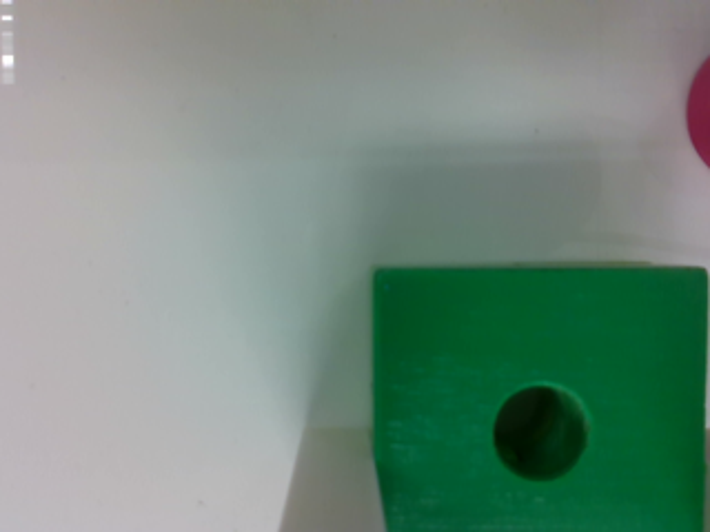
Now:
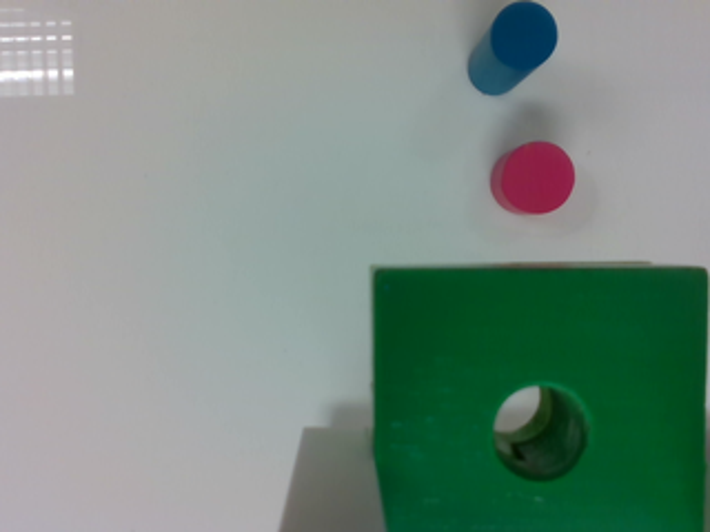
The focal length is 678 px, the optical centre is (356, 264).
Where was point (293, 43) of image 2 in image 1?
out of view
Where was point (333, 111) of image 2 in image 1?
out of view
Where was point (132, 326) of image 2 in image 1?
out of view
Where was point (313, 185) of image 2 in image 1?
[271, 112]
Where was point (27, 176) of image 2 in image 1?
out of view
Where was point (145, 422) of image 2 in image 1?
out of view
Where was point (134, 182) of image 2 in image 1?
out of view
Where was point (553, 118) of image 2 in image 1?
out of view
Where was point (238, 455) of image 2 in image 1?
out of view
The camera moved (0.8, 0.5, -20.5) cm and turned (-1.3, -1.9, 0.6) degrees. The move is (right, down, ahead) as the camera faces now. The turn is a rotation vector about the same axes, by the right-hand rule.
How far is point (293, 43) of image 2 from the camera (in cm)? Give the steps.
In image 1: out of view, so can't triangulate
Depth ≈ 34.7 cm
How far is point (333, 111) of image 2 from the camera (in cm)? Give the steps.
In image 1: out of view, so can't triangulate
Depth ≈ 35.0 cm
